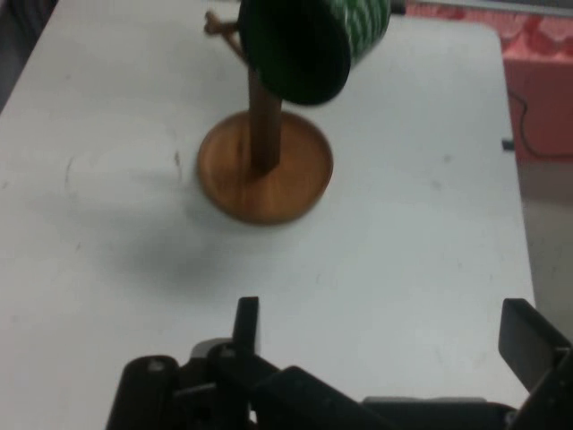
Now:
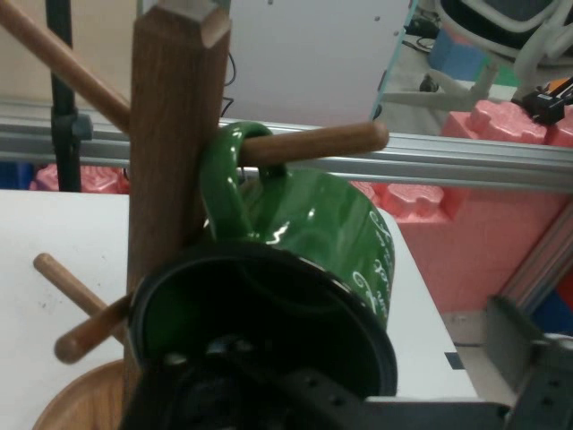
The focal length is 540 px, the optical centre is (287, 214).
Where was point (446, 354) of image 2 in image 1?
[502, 139]
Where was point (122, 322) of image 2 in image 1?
[235, 30]
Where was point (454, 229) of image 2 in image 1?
out of view
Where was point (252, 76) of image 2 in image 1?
out of view
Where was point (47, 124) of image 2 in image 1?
out of view
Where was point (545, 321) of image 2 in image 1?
out of view
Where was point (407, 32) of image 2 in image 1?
out of view
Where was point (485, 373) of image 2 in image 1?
out of view
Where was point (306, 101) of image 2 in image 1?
out of view
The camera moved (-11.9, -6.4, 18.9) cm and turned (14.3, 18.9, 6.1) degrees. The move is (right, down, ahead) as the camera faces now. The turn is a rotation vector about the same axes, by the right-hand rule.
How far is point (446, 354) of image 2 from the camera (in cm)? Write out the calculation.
Same point in image 1: (502, 139)
Lens distortion: small
With the camera's turn undone = (502, 139) rotated by (-14.3, -18.9, -6.1) degrees = (311, 264)
Shift in x = 311 − 446 = -135 px
Pixels from centre = 311 − 287 = 24 px
Depth = (focal length × move right − pixels from centre × move ahead) / shift = (540 × (-11.9) − 24 × 18.9) / (-135) = (-6426 − 453.6) / (-135) = -6879.6 / (-135) = 51.0 cm
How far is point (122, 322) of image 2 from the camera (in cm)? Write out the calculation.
Same point in image 1: (235, 30)
Lens distortion: small
With the camera's turn undone = (235, 30) rotated by (-14.3, -18.9, -6.1) degrees = (36, 179)
Shift in y = 179 − 322 = -143 px
Pixels from centre = 179 − 214 = -35 px
Depth = (focal length × move down − pixels from centre × move ahead) / shift = (540 × (-6.4) − (-35) × 18.9) / (-143) = (-3456 − (-661.5)) / (-143) = -2794.5 / (-143) = 19.5 cm
